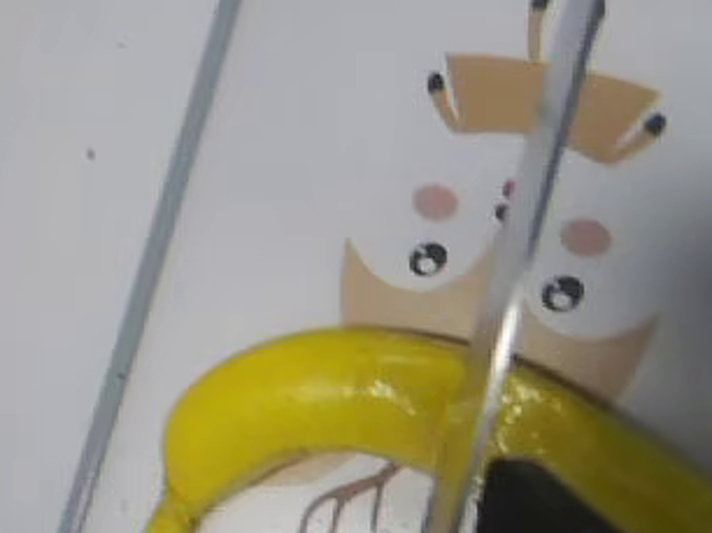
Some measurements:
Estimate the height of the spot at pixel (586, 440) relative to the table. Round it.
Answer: Roughly 3 centimeters.
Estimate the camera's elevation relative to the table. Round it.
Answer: Roughly 33 centimeters.
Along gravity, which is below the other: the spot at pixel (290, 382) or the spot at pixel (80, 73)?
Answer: The spot at pixel (80, 73).
